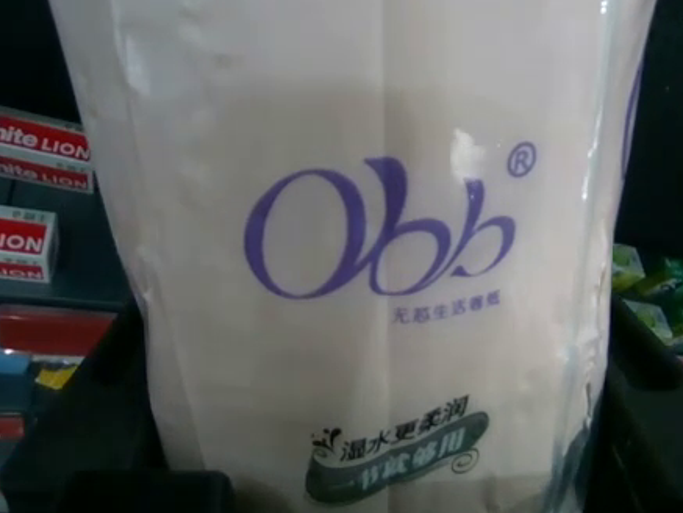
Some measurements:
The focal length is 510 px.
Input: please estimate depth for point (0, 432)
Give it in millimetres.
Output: About 668mm
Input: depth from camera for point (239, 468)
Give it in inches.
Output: About 2.8in
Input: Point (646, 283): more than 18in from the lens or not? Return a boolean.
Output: True
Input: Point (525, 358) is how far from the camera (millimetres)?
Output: About 71mm
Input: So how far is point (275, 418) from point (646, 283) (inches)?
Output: About 25.8in
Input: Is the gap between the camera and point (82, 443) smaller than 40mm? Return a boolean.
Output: False
